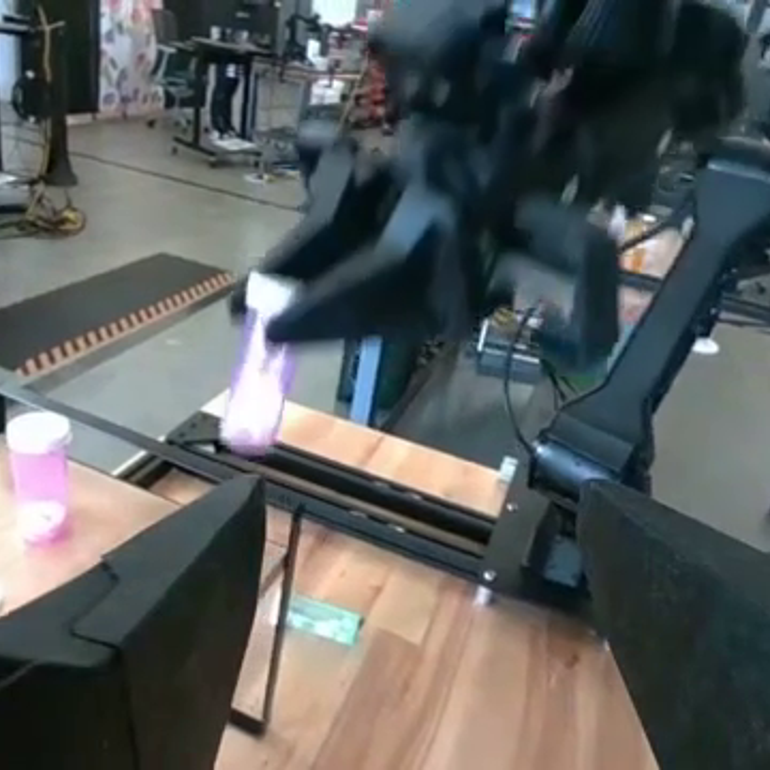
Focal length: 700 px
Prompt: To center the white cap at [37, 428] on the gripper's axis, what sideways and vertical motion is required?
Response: The sideways and vertical offset from the gripper's axis to the white cap at [37, 428] is 17.0 centimetres to the left and 7.4 centimetres down.

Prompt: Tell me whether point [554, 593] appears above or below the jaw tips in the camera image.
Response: Point [554, 593] appears below the jaw tips in the camera image.

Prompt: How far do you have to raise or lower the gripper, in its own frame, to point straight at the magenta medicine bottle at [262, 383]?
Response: In the gripper's own frame, the vertical correction needed to align with the magenta medicine bottle at [262, 383] is 2.9 centimetres down.

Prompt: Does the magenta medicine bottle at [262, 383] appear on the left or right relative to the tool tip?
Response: The magenta medicine bottle at [262, 383] is positioned to the gripper's left.

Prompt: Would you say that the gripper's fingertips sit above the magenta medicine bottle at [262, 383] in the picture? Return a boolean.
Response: False.

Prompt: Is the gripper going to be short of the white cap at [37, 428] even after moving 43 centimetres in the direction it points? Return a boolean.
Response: false

